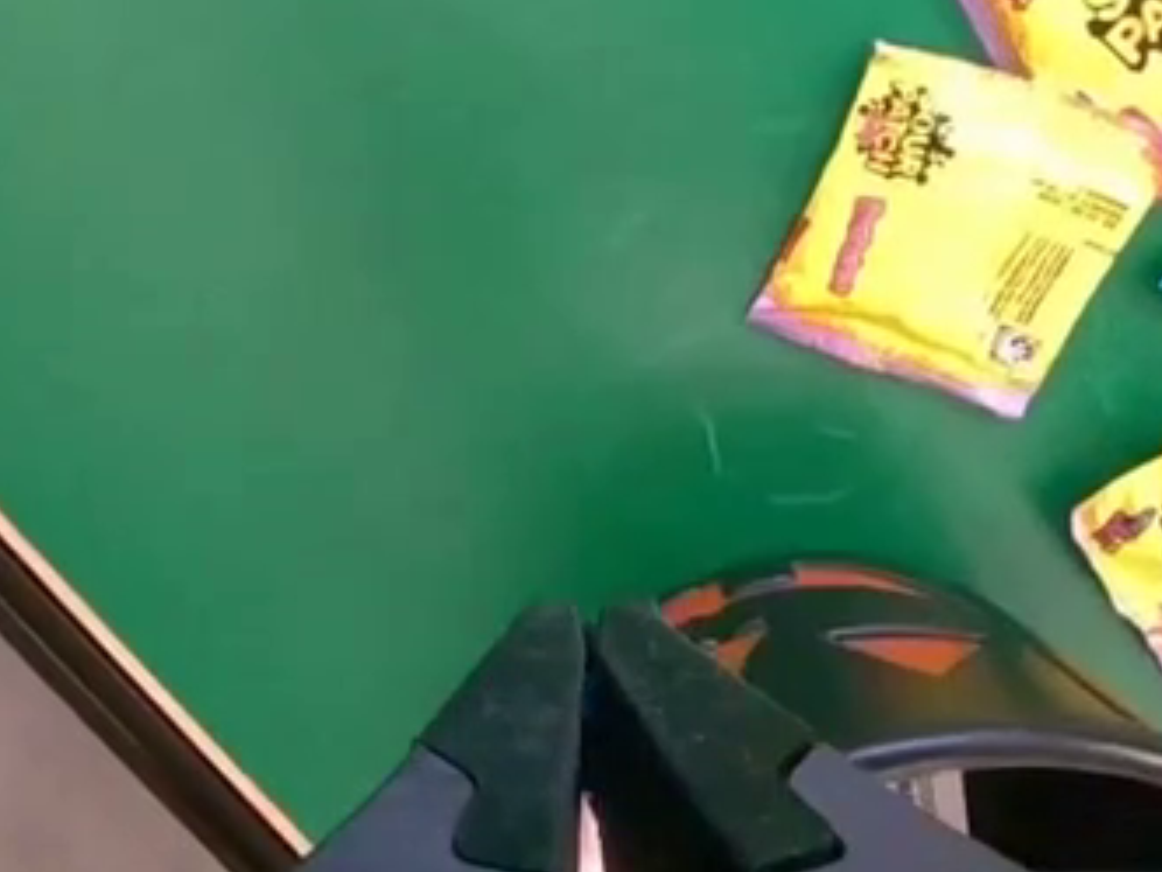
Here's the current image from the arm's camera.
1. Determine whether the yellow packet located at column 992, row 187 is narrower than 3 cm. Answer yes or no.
no
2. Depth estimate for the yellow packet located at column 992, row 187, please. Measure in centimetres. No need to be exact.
28
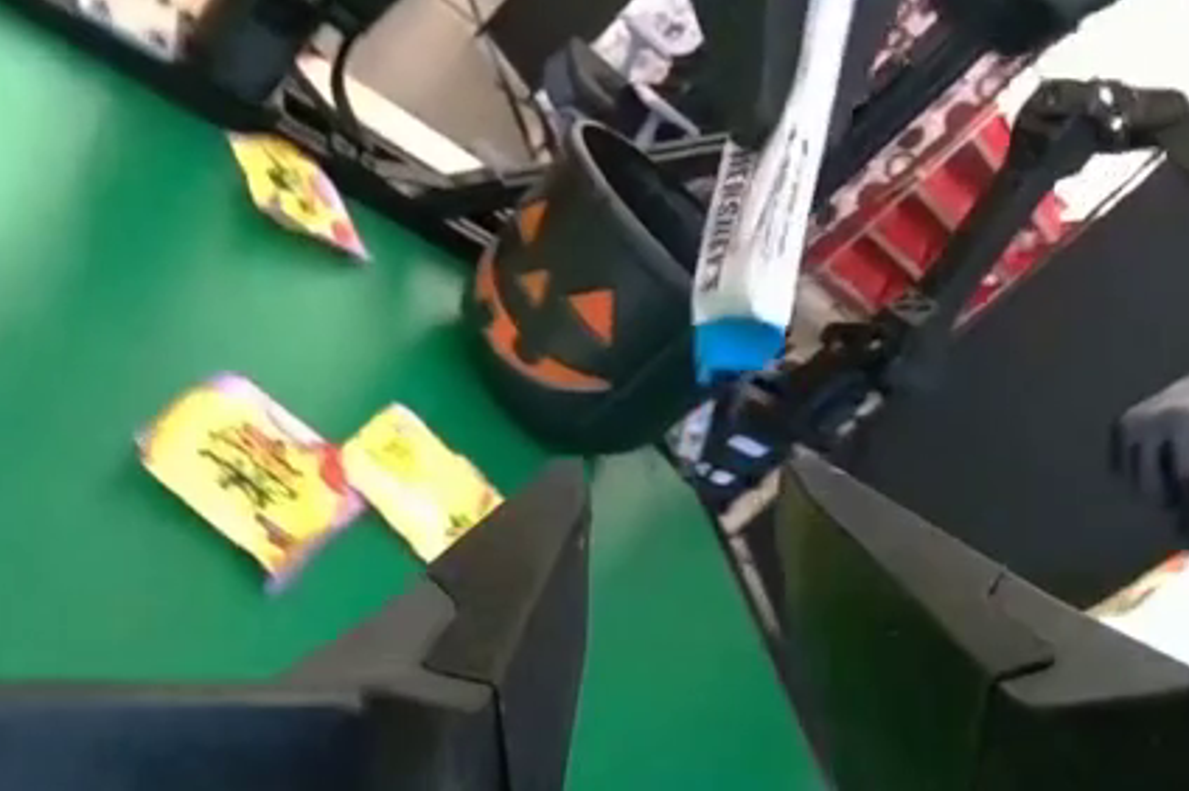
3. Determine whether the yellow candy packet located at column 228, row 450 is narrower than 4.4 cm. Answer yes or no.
no
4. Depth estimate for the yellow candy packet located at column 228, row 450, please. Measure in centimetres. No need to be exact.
34
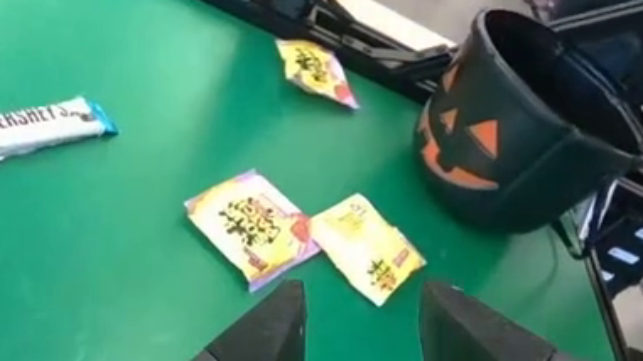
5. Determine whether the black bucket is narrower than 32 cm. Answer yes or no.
yes
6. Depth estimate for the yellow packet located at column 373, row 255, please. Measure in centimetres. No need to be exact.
40
